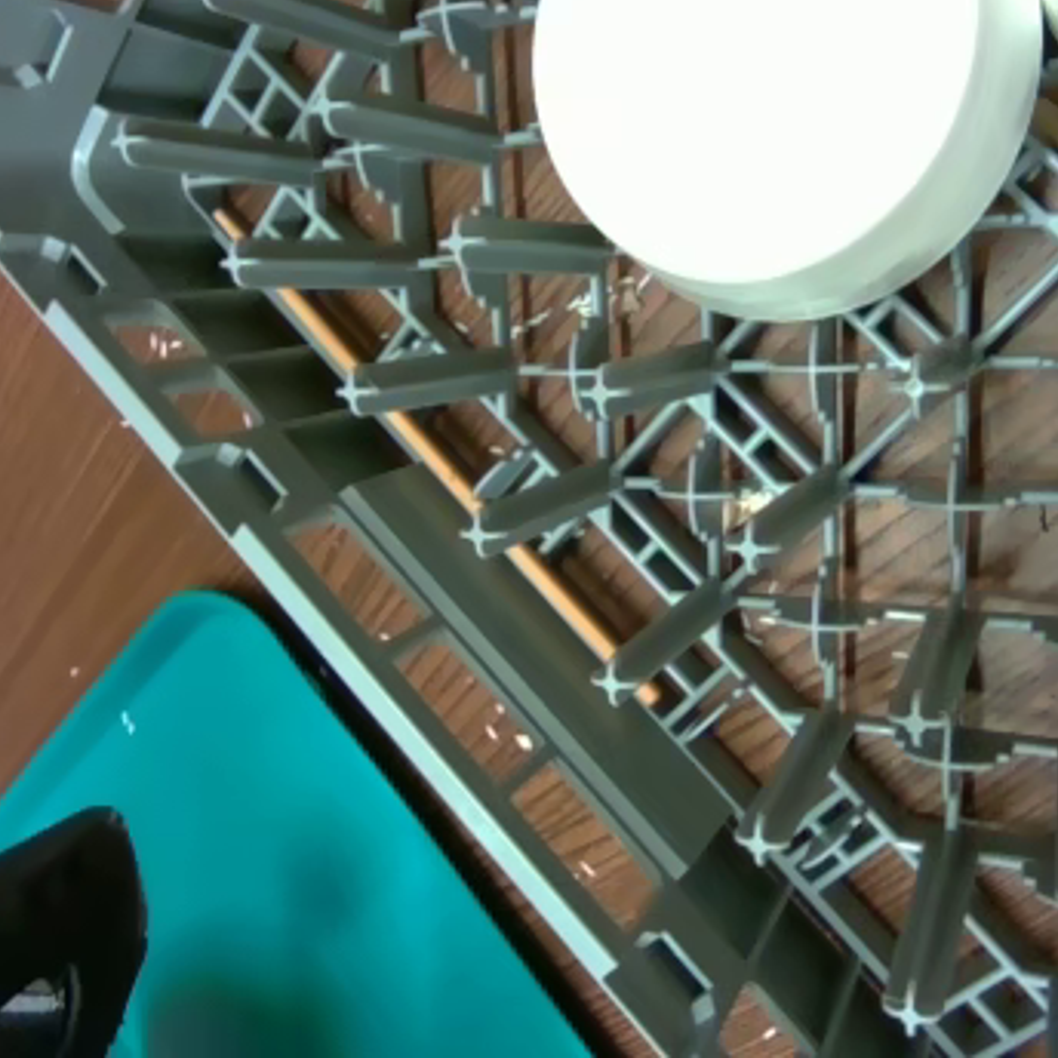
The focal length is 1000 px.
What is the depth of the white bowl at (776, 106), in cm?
22.2
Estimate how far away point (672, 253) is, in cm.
22.4
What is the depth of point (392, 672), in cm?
27.8
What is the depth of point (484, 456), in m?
0.354
